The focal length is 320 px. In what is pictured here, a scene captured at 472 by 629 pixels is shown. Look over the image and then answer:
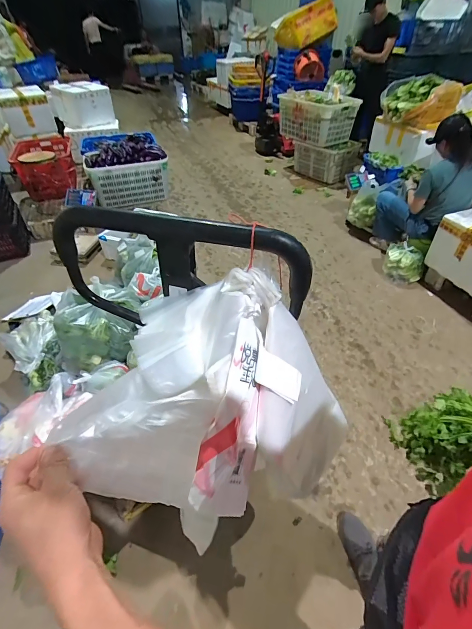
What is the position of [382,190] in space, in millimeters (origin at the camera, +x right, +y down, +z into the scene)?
(1135, -960, 2507)

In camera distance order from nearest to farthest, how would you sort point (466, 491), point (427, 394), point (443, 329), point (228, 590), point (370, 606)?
1. point (466, 491)
2. point (370, 606)
3. point (228, 590)
4. point (427, 394)
5. point (443, 329)

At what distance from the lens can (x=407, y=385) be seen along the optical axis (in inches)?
64.60

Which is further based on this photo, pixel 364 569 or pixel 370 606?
pixel 364 569

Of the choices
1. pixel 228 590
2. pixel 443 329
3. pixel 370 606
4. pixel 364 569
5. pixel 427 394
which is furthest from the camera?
pixel 443 329

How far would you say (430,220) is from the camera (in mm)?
2035

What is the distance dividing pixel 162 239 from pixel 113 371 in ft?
2.845

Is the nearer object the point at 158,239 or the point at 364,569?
the point at 158,239

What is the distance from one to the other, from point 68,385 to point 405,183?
239.8 centimetres

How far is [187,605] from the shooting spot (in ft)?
3.353

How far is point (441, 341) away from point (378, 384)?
504 millimetres

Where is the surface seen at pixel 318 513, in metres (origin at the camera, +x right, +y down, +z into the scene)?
(0.315, 0.755, 1.229)

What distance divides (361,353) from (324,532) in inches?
36.41

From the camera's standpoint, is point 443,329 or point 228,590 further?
point 443,329

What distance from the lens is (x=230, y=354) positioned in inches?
18.07

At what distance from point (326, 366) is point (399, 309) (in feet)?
2.285

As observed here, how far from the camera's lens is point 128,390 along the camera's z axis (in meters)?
0.469

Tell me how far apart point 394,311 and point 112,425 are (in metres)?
1.980

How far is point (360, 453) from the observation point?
1.399 metres

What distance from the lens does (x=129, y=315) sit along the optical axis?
59.6 centimetres

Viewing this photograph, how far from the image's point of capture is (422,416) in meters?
0.652

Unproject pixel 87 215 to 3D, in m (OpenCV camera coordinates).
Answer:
(-0.215, -0.143, 0.467)

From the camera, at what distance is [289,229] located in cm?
264.1
